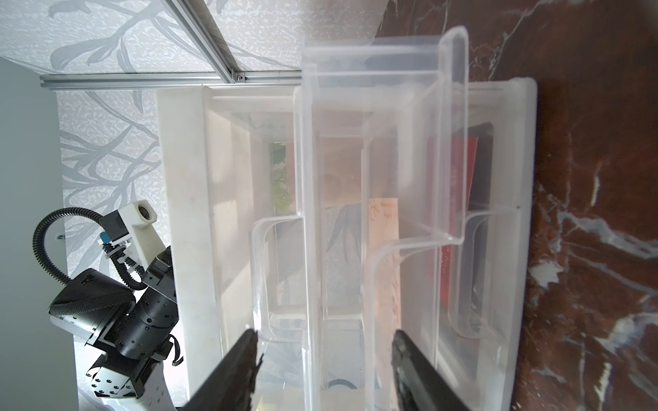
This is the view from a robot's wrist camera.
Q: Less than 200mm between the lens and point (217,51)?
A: no
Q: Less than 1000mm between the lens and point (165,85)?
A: yes
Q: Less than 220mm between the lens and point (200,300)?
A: yes
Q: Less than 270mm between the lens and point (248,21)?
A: no
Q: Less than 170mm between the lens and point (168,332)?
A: no
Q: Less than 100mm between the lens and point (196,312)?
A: no
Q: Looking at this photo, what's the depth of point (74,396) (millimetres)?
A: around 744mm
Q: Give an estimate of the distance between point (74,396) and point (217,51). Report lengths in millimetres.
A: around 1088mm
